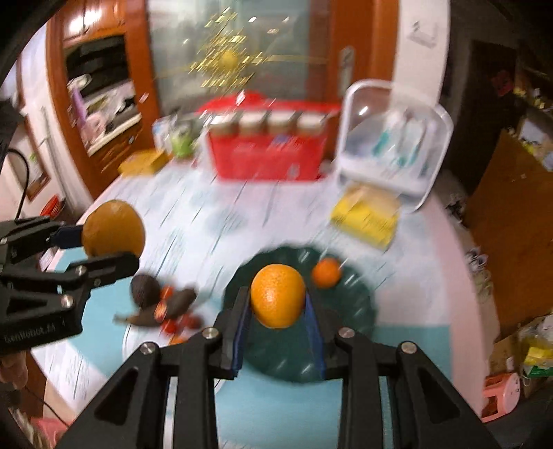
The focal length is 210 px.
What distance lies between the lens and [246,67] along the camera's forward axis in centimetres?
47.8

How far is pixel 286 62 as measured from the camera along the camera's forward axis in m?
0.466

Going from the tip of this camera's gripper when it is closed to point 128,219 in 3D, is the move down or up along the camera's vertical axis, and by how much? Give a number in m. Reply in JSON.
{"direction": "up", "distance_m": 0.048}

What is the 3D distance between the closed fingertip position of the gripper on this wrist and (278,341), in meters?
0.197

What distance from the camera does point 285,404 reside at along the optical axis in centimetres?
22.7

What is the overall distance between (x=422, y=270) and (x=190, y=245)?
49.0cm

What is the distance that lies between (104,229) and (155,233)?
1.245ft

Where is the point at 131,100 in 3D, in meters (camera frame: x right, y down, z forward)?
(-1.365, -1.288, 1.305)

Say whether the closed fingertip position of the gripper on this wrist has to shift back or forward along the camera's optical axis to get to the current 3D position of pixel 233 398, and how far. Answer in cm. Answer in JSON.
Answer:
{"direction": "forward", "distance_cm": 10.2}

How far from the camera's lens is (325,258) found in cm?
36.5

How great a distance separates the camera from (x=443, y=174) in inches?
83.18

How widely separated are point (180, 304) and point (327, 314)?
0.277 metres

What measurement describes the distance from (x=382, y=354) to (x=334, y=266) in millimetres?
274

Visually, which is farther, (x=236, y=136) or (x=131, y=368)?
(x=236, y=136)

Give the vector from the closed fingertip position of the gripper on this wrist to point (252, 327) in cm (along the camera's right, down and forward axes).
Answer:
(-4.0, 10.1, 17.1)

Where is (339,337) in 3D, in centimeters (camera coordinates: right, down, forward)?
(2.4, 3.9, 7.3)

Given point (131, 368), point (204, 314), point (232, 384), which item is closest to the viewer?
point (131, 368)

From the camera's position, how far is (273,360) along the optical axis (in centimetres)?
26.2

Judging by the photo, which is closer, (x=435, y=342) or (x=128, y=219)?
(x=128, y=219)

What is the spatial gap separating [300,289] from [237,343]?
4.7cm

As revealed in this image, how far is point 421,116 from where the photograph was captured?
1.212 feet

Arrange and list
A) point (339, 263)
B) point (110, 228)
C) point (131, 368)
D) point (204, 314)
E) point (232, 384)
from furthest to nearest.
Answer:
point (339, 263) > point (204, 314) > point (232, 384) > point (110, 228) > point (131, 368)

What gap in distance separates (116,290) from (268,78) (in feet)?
2.269

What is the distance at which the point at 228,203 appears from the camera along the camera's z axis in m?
0.496

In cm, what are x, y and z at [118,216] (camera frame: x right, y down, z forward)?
(-9.9, -1.3, 10.3)

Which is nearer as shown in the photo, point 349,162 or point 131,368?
point 131,368

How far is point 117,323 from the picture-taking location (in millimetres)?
287
